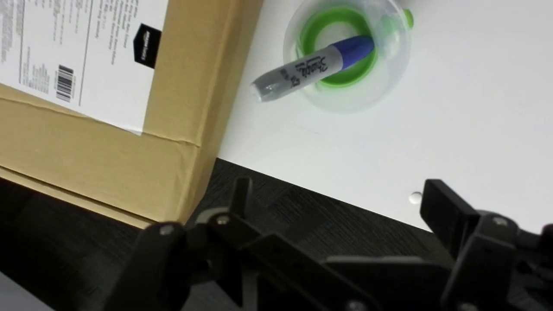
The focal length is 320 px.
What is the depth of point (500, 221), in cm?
11.5
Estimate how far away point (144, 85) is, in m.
0.236
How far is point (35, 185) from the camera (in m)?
0.273
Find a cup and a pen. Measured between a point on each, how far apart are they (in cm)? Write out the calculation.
Cup: at (391, 71), depth ≈ 28.3 cm
Pen: at (309, 71), depth ≈ 23.0 cm
Gap in the image plane ≈ 8.0 cm
Depth gap = 28.3 - 23.0 = 5.3 cm
Distance = √(gap in the image plane² + depth gap²) = √(8.0² + 5.3²) = 9.6 cm
